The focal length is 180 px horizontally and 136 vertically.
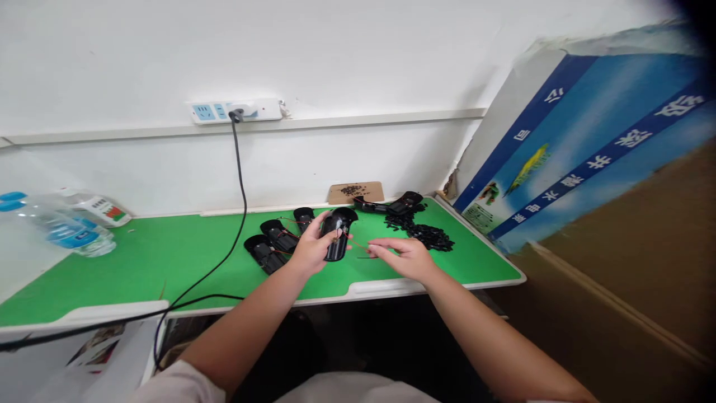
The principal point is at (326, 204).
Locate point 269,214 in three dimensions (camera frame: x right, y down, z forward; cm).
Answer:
(-18.5, 4.5, 58.5)

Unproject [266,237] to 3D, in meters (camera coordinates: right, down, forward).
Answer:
(-0.152, 0.112, 0.455)

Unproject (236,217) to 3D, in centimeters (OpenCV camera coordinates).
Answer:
(-29.0, 5.7, 58.1)

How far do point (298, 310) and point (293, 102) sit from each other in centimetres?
101.8

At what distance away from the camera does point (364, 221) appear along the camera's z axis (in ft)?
1.765

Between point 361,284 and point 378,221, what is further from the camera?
point 378,221

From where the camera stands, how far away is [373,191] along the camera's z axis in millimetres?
601

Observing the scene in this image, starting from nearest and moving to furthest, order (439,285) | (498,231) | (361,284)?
(439,285)
(361,284)
(498,231)

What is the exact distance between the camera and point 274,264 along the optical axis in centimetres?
39.4

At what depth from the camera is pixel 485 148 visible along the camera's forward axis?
1.418 feet

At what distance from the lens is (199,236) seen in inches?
20.62

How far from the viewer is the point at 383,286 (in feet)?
1.205

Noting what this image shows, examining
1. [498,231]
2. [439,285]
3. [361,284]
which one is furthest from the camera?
[498,231]

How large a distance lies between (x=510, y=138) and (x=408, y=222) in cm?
31.8

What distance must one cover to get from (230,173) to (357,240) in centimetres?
42.6

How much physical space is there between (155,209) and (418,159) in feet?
2.760

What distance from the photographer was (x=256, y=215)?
580mm

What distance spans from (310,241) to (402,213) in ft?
1.132

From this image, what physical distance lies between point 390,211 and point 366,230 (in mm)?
111

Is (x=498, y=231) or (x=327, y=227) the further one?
(x=498, y=231)

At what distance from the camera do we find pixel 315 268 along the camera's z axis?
0.316 m

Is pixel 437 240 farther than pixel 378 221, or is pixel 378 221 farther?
pixel 378 221

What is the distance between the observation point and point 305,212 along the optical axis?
53.7 cm
